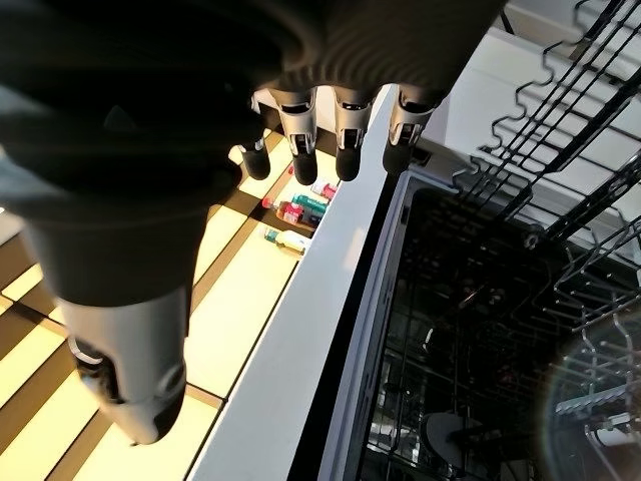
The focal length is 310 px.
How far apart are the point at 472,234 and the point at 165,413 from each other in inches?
19.84

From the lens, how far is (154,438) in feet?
0.294

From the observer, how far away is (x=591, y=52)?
0.309m

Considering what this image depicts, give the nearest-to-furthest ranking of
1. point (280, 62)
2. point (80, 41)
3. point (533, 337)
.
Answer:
point (80, 41) < point (280, 62) < point (533, 337)

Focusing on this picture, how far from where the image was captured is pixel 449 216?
0.477 m

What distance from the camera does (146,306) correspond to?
6.5 centimetres

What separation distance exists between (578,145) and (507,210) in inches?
4.37

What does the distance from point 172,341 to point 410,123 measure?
0.125 m

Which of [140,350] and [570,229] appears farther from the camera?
[570,229]

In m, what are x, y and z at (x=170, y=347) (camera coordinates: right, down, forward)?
(-0.031, 0.021, 0.074)

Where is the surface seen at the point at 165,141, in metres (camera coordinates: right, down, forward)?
(-0.023, -0.019, 0.052)

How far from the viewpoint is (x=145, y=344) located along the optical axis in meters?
0.069

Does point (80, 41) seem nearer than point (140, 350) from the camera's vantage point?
Yes

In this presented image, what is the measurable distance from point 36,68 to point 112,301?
0.129ft

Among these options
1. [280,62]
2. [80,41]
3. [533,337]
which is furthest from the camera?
[533,337]

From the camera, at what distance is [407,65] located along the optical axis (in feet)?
0.251

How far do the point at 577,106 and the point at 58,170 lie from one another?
1.549 feet

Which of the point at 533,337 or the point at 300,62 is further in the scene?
the point at 533,337

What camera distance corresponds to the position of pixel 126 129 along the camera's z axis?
0.048 m

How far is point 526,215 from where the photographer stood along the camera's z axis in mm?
457

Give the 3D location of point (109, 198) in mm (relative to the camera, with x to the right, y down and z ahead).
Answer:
(-31, -9, 51)

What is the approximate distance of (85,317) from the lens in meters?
0.063
